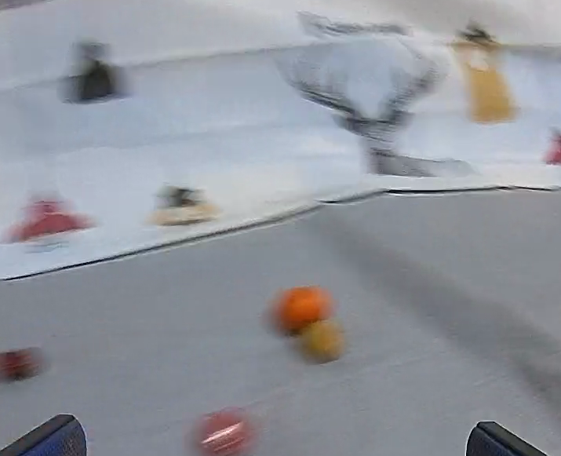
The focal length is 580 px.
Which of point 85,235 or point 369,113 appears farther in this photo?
point 369,113

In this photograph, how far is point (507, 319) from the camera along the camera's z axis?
0.41 meters

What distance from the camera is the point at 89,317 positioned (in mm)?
438

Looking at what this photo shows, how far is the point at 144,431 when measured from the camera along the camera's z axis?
1.111 ft

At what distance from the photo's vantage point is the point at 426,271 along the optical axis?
0.47 m

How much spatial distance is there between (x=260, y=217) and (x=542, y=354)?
0.936 ft

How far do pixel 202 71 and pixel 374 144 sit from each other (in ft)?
0.67

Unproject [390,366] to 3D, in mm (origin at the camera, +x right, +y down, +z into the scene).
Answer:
(74, 93, 384)

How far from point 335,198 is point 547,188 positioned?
0.25 m

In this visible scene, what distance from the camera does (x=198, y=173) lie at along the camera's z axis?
1.974 ft

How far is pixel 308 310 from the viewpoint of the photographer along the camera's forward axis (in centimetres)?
40.9

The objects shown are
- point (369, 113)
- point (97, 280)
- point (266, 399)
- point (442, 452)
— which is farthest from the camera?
point (369, 113)

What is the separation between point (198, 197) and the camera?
0.58m

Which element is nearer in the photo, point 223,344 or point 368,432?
point 368,432

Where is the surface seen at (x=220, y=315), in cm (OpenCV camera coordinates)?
(-4.5, 6.6, 43.7)

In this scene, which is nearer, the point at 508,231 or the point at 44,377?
the point at 44,377

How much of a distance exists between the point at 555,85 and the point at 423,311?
44.3 cm

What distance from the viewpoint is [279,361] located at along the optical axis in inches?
15.53

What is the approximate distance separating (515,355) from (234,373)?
0.639 ft

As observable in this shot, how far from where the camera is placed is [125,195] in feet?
1.89

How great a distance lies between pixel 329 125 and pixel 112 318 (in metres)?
0.33

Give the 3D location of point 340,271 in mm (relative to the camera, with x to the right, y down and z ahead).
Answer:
(49, 35, 480)

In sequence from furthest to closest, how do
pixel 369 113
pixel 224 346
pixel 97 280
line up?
pixel 369 113 → pixel 97 280 → pixel 224 346
